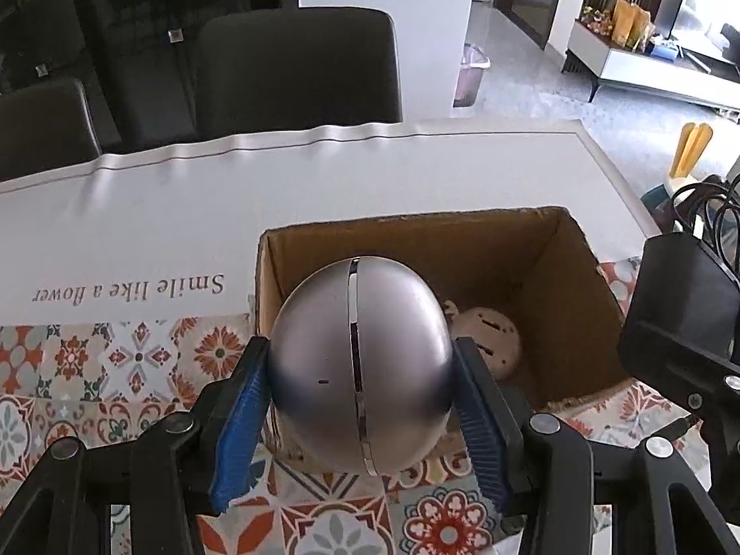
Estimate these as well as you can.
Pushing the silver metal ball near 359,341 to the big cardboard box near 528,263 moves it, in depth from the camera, farther
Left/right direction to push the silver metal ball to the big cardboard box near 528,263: right.
